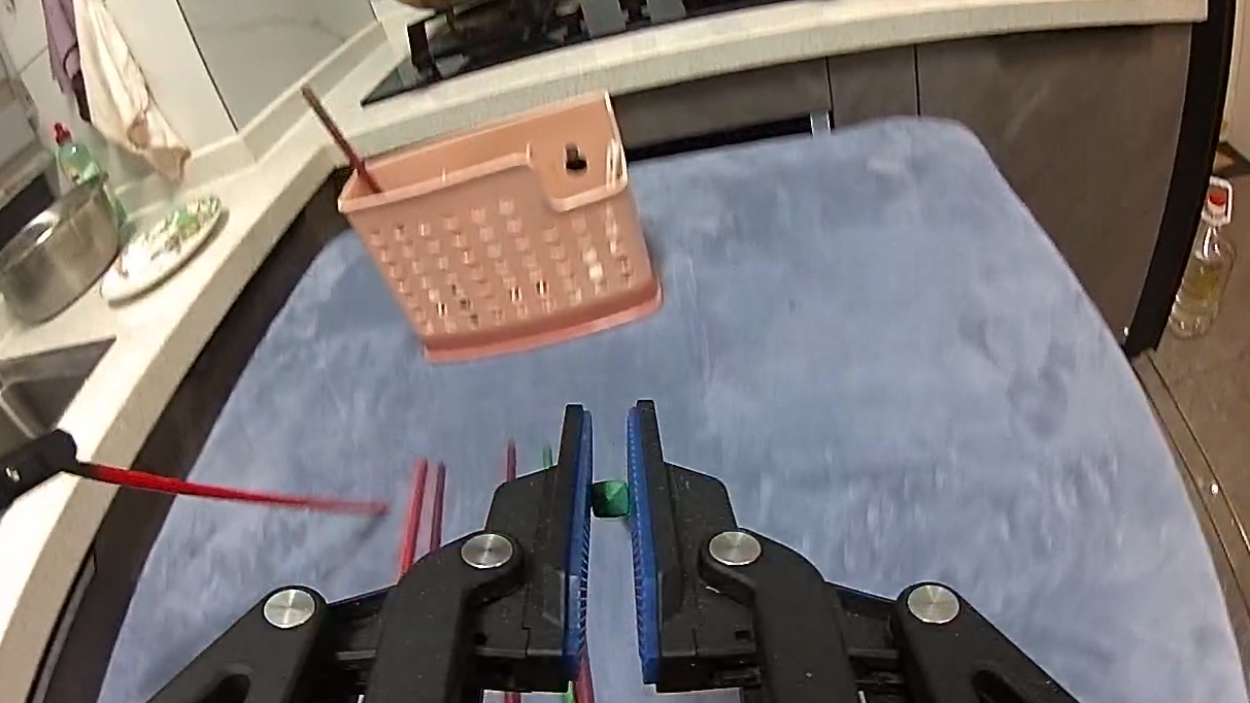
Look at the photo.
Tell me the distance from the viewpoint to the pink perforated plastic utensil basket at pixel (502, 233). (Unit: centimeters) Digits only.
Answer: 40.2
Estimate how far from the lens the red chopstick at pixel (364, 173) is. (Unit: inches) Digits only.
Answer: 16.8
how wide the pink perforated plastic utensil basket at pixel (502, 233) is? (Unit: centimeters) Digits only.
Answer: 17.7
